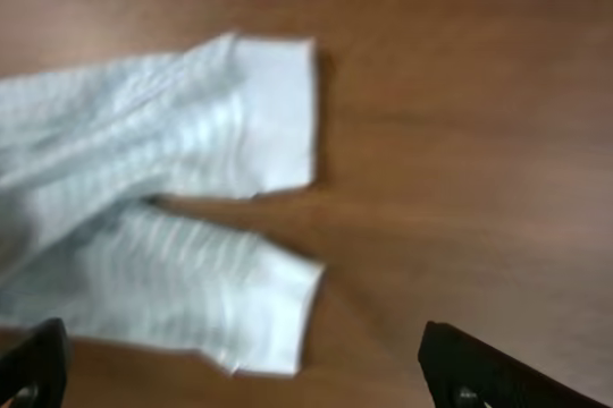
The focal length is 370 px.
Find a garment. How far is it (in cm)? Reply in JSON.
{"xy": [38, 154], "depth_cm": 21.4}
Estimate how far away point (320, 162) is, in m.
0.180
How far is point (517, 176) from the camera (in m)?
0.163
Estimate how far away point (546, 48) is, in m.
0.152
